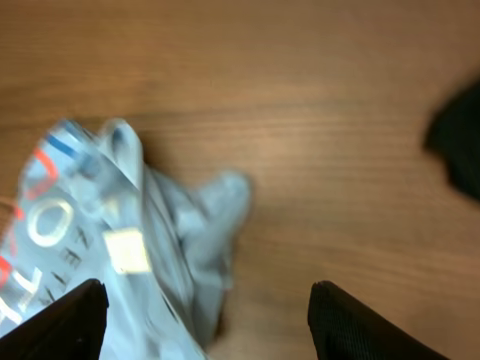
(1) is the grey garment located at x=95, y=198 on the gripper's right side
Solution: no
(2) With 8 centimetres more along my pointing direction, would I still be short of the grey garment?
Solution: yes
